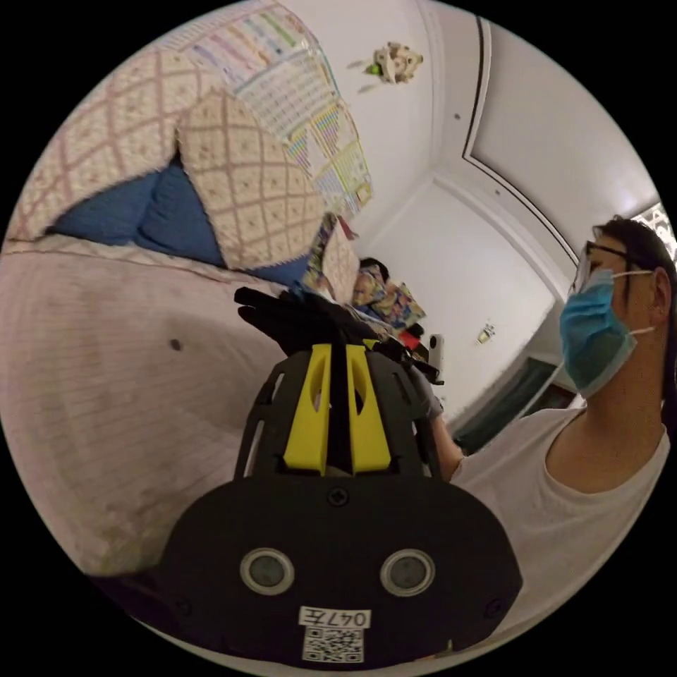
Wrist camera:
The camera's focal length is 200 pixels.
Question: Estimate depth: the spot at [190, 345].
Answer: 0.468 meters

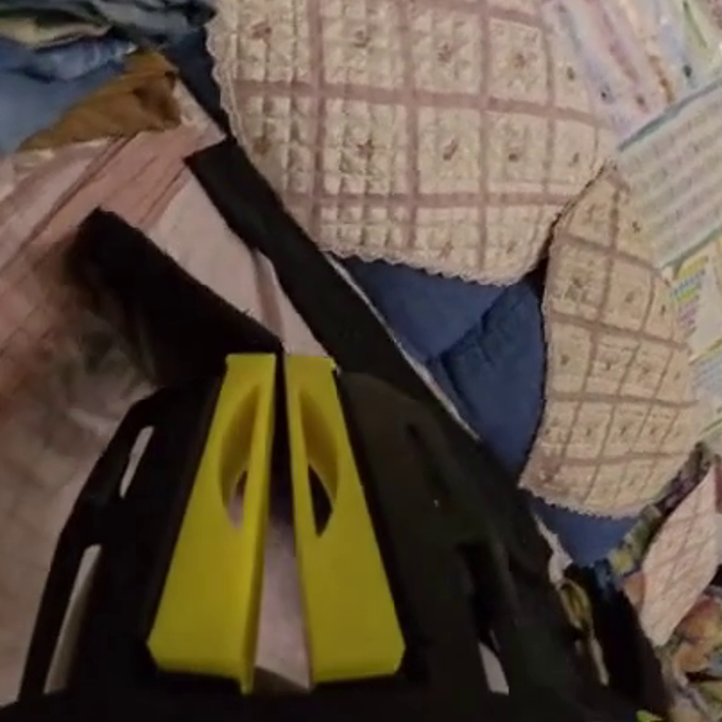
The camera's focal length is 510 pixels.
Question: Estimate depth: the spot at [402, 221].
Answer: 1.130 meters

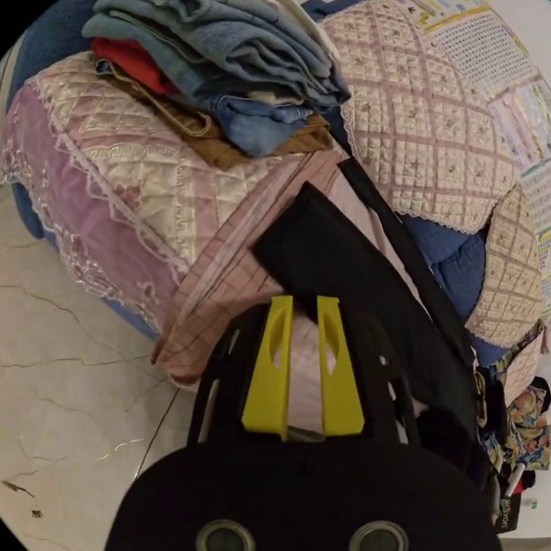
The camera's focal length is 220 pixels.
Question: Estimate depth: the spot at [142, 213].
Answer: 0.250 meters

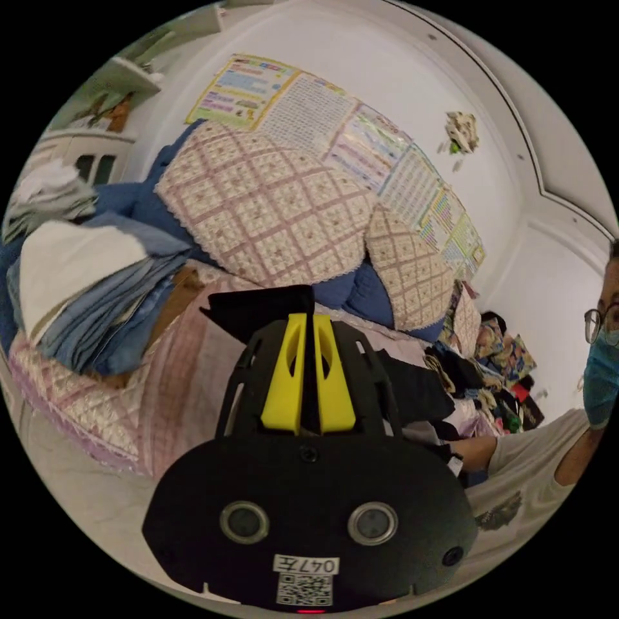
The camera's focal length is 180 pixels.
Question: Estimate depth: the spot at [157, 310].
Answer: 0.469 meters

